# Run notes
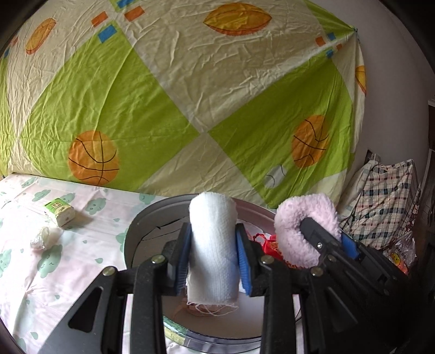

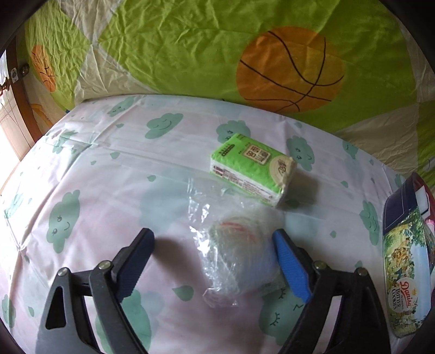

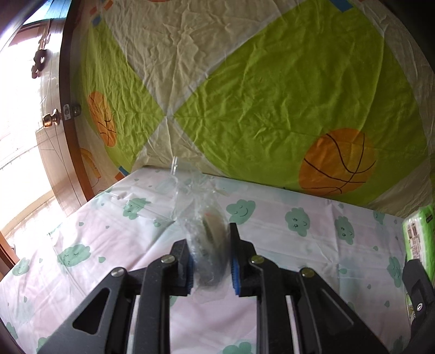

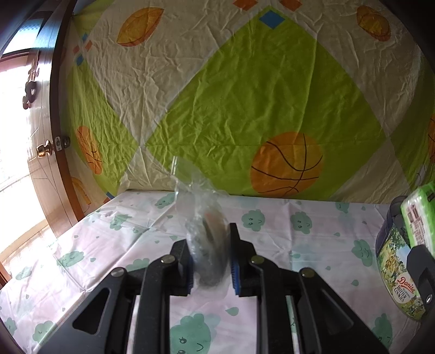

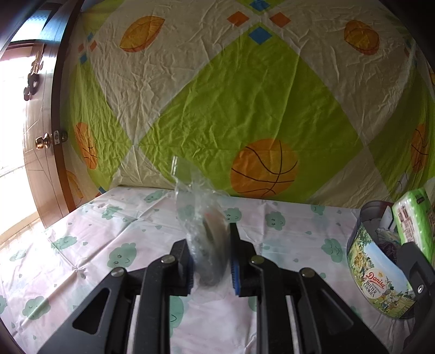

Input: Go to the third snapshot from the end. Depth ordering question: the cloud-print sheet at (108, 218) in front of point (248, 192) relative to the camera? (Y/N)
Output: Y
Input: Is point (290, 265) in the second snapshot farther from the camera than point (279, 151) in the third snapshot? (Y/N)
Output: N
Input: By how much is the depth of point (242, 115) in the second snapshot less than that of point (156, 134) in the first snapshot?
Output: 8.5 centimetres
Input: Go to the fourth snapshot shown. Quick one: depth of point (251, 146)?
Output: 29.2 centimetres
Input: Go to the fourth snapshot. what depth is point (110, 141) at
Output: 37.6 centimetres
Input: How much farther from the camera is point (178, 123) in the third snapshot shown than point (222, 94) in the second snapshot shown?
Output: 6.4 centimetres
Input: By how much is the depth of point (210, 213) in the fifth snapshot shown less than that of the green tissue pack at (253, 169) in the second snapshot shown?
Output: 3.3 centimetres
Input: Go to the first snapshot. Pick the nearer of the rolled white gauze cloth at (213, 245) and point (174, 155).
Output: the rolled white gauze cloth at (213, 245)
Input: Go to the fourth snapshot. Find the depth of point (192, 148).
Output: 32.7 centimetres
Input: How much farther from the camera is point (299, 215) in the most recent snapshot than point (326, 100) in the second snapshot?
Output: 14.8 centimetres
